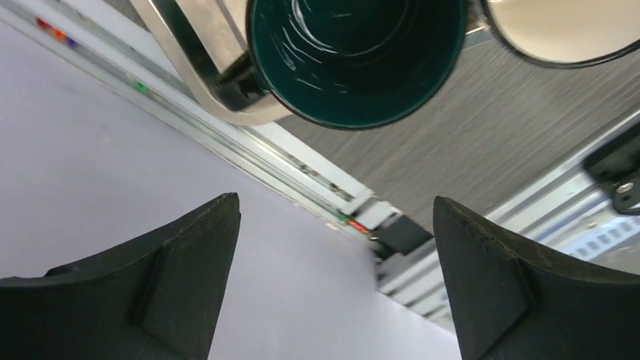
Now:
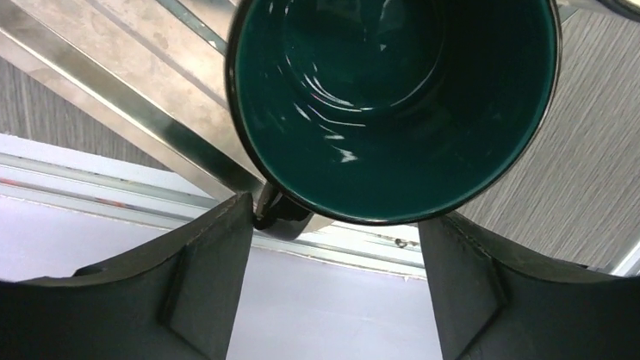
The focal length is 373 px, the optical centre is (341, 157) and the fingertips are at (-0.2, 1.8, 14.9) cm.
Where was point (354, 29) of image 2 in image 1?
out of view
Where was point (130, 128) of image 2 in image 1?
out of view
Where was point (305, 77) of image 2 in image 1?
[291, 0]
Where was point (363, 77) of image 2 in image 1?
[333, 22]
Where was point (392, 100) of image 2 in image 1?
[347, 51]
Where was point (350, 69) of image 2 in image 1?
[326, 11]
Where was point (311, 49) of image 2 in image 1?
out of view
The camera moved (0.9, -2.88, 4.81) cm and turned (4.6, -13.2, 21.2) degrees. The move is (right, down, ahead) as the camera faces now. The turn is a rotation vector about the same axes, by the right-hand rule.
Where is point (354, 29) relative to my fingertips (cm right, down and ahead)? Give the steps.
Match in image 1: out of view, so can't triangulate
Depth by eye ≈ 15.9 cm
Right of the camera = (x − centre x) × depth / focal length = (354 − 341) × 15.9 / 373 = 0.6 cm
Down from the camera = (y − centre y) × depth / focal length = (29 − 157) × 15.9 / 373 = -5.5 cm
From the fingertips = (right, down, depth) − fingertips = (0.6, -5.5, 15.9) − (-0.2, 1.8, 14.9) = (0.8, -7.3, 1.0) cm
If I closed now, would that point be between the fingertips? no
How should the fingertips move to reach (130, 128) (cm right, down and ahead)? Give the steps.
Match in image 1: out of view, so can't triangulate
Depth by eye ≈ 18.1 cm
Right of the camera = (x − centre x) × depth / focal length = (130 − 341) × 18.1 / 373 = -10.2 cm
Down from the camera = (y − centre y) × depth / focal length = (128 − 157) × 18.1 / 373 = -1.4 cm
From the fingertips = (right, down, depth) − fingertips = (-10.2, -1.4, 18.1) − (-0.2, 1.8, 14.9) = (-10.0, -3.2, 3.2) cm
If I closed now, would that point be between the fingertips? no
